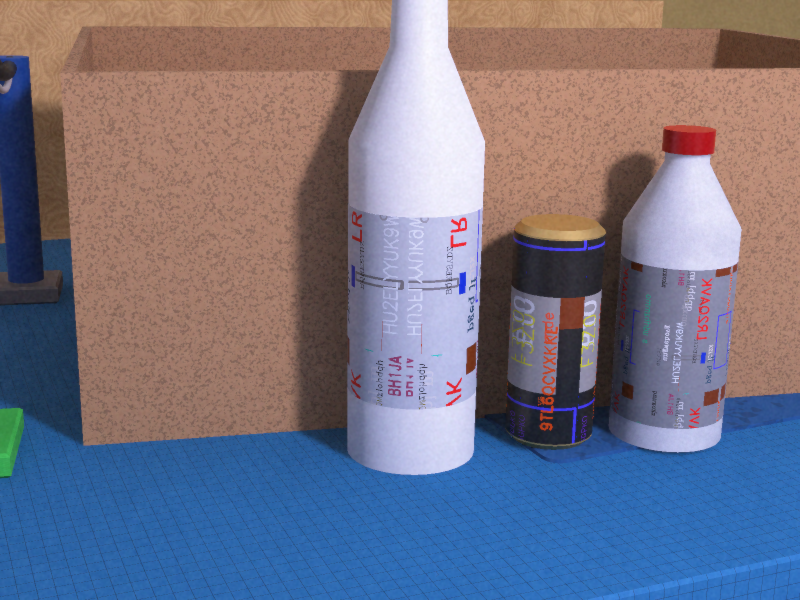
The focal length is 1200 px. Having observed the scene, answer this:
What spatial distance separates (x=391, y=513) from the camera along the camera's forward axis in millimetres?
637

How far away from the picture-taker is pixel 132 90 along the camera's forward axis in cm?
66.5

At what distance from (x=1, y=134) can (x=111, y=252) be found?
33.7cm

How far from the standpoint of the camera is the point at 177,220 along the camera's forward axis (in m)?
0.691

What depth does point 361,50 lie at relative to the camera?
1.079 meters

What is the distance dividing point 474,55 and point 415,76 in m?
0.482

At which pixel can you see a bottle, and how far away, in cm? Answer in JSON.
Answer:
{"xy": [675, 302], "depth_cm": 69.0}

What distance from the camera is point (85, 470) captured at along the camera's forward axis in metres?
0.682

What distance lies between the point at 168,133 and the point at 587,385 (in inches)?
11.15

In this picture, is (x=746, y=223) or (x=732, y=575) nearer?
(x=732, y=575)

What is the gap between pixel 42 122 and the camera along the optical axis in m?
1.227

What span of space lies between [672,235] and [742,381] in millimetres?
171

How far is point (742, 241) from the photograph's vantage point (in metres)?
0.775

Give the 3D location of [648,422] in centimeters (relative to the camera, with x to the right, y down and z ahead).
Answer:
(14.8, 7.3, 71.5)

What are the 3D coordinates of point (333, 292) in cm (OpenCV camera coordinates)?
(-4.0, -0.5, 72.3)

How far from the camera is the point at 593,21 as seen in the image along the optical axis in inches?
56.73

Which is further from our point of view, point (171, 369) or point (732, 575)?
point (171, 369)

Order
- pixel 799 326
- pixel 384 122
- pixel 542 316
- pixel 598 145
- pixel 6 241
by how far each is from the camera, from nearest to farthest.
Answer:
pixel 384 122
pixel 542 316
pixel 598 145
pixel 799 326
pixel 6 241
